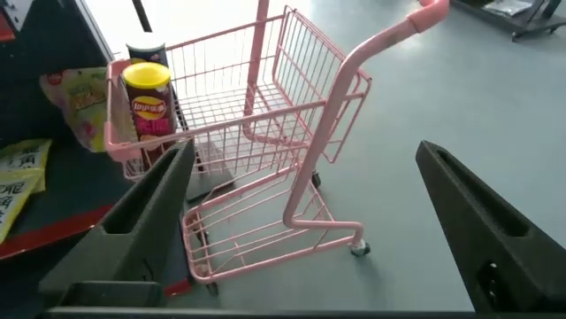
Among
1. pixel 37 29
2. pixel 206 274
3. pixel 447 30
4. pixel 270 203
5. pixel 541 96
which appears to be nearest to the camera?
pixel 37 29

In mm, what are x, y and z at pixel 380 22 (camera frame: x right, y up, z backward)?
(870, 1188, -2504)

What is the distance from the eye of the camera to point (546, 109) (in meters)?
1.70

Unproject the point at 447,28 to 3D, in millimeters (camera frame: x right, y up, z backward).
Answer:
(1369, 1071, -2356)

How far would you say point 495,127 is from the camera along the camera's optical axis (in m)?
1.60

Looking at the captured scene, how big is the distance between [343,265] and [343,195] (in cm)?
31.7

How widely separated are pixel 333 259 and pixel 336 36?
185.6 cm

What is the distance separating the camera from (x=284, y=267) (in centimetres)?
109.2

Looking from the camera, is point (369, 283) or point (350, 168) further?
point (350, 168)

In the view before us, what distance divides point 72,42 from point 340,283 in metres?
1.07

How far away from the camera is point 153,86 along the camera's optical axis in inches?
17.15

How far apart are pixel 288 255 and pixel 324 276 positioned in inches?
8.22

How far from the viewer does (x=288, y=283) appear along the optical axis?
1053 mm

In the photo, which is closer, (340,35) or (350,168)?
(350,168)

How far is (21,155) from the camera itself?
725 millimetres

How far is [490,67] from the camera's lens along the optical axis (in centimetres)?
198.3

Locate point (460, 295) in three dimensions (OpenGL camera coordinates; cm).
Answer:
(63.6, -47.7, -102.1)

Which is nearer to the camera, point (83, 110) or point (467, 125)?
point (83, 110)

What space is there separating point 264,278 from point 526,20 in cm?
272.0

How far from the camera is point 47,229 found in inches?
24.52

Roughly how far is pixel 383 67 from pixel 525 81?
91.5cm

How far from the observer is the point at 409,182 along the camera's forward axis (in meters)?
1.34

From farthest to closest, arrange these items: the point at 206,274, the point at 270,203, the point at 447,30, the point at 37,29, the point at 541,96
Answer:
the point at 447,30 → the point at 541,96 → the point at 270,203 → the point at 206,274 → the point at 37,29
